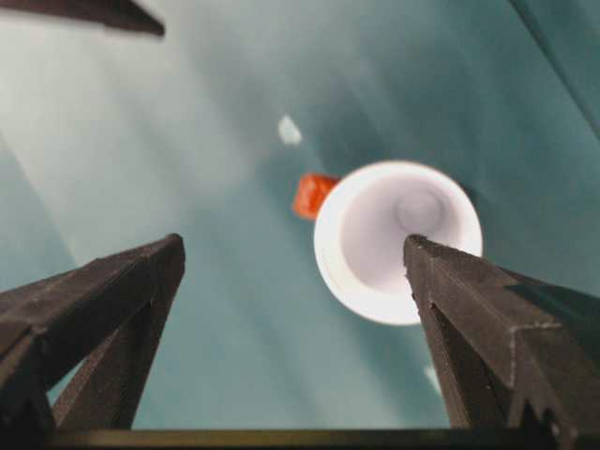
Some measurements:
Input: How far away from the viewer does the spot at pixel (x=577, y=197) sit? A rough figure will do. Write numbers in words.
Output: Three hundred forty-six millimetres
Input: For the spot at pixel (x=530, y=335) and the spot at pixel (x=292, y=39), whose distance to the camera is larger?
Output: The spot at pixel (x=292, y=39)
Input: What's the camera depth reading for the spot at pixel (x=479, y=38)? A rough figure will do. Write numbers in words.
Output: Three hundred forty-nine millimetres
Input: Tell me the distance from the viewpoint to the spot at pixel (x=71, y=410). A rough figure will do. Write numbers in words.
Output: Eighty-seven millimetres
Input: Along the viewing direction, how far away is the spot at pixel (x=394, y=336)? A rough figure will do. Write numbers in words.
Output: Three hundred seventy-nine millimetres
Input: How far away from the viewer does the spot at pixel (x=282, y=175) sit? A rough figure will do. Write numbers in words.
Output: Three hundred eighty-five millimetres
